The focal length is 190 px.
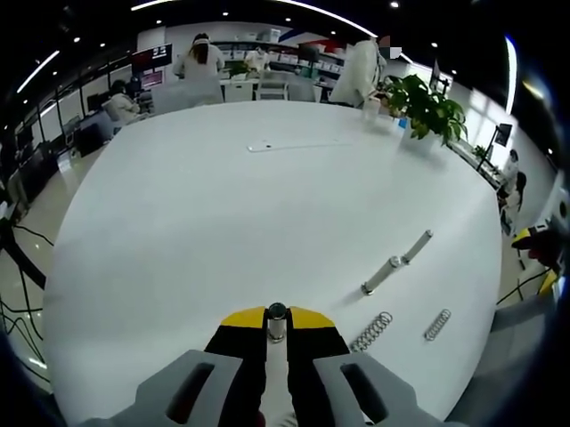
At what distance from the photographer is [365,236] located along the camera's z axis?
0.783 feet

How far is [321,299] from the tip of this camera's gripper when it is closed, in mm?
70

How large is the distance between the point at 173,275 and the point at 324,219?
0.661ft

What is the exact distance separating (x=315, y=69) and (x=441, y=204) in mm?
4225

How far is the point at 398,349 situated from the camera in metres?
0.132

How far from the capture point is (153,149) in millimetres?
377

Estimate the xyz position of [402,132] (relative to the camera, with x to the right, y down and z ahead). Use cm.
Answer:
(70.0, -51.2, 82.8)

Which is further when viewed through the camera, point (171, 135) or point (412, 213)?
point (171, 135)

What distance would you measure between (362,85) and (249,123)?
1.188 m

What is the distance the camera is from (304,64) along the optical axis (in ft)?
12.276

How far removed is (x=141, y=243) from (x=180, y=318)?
0.380 ft

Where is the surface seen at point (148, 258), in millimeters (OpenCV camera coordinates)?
(-155, 43, 180)

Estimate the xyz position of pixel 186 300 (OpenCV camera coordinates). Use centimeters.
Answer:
(-9.1, 7.6, 15.6)

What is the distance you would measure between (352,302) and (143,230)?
26.9 centimetres

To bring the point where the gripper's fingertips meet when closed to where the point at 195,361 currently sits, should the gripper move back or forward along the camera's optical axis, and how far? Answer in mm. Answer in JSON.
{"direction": "back", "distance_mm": 65}

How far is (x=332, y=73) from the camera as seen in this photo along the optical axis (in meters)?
4.074

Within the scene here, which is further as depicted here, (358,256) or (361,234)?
(361,234)

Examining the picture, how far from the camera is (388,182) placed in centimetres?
35.5

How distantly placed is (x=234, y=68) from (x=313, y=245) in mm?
3646

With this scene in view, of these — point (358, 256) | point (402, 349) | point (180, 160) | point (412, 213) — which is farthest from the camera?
point (180, 160)

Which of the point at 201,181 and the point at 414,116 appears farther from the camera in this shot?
the point at 414,116

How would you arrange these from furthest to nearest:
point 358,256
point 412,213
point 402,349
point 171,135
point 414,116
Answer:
point 414,116
point 171,135
point 412,213
point 358,256
point 402,349

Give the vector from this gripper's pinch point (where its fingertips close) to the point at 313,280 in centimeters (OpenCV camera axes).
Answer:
(3.0, 0.2, 7.2)

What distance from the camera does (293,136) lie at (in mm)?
465

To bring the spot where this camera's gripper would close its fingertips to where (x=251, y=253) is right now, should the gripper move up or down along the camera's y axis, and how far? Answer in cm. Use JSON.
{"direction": "up", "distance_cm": 2.4}

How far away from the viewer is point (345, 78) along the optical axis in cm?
118.6

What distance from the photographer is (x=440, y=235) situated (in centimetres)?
25.8
